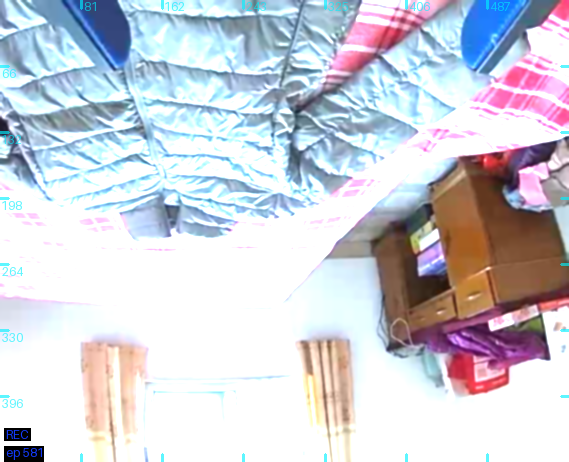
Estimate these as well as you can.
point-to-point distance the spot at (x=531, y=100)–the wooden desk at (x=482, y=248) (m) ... 1.27
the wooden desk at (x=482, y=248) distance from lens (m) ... 1.60
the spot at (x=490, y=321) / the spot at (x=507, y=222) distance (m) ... 0.47
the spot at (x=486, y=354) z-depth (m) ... 1.73
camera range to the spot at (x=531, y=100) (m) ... 0.47
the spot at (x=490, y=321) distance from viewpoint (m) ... 1.52
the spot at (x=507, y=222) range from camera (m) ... 1.64
